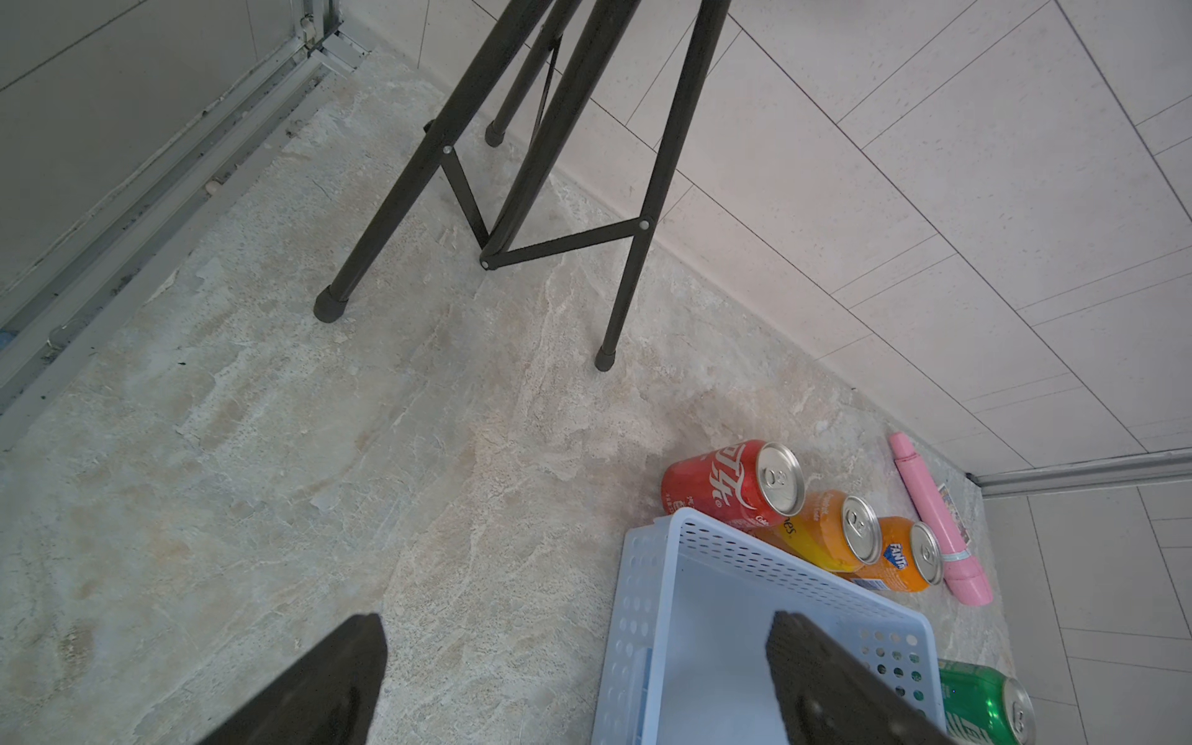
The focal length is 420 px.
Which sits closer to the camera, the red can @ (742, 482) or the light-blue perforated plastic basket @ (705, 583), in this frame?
the red can

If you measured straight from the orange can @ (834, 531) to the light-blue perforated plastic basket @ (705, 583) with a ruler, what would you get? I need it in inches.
approx. 4.7 inches

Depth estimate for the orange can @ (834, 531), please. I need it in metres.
approx. 0.339 metres

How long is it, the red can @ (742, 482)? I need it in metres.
approx. 0.117 metres

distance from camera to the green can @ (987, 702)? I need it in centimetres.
approx. 37.9 centimetres

